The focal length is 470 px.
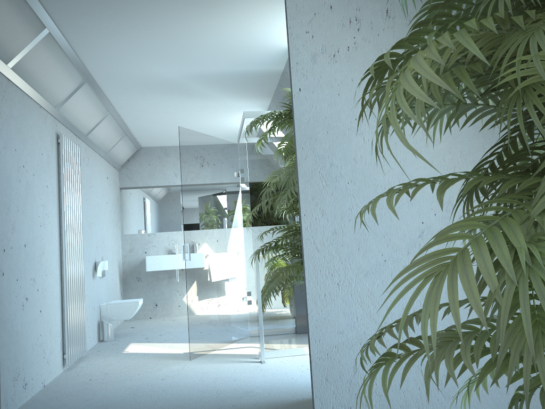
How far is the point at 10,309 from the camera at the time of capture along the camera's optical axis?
1.66 meters

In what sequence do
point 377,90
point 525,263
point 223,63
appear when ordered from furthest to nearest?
point 223,63, point 377,90, point 525,263

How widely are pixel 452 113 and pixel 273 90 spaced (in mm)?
937

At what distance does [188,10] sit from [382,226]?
113 cm

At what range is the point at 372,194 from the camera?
6.05 ft

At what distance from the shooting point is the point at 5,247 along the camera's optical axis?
1672mm

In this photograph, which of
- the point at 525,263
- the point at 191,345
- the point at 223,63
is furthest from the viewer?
the point at 223,63

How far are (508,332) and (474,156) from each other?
1.51m

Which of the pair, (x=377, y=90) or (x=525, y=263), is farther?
(x=377, y=90)

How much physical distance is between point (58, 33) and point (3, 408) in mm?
1353

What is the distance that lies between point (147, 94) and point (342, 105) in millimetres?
753

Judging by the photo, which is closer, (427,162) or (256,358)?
(427,162)

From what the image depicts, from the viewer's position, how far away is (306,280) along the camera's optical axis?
1782mm

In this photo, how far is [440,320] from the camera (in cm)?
183

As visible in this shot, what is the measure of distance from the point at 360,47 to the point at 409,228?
75cm

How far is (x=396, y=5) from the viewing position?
6.34 feet

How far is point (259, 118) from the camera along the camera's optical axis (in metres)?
1.83

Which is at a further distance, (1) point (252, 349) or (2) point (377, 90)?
(1) point (252, 349)

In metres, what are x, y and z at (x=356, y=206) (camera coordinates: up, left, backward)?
(-0.01, -0.33, -1.83)

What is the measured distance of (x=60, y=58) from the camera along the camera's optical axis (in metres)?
1.76

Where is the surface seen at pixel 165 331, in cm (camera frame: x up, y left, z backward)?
(-46, 39, -171)

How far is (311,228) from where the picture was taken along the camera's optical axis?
180 centimetres

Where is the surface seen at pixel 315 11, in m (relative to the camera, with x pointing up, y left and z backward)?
(0.77, -0.17, -1.89)
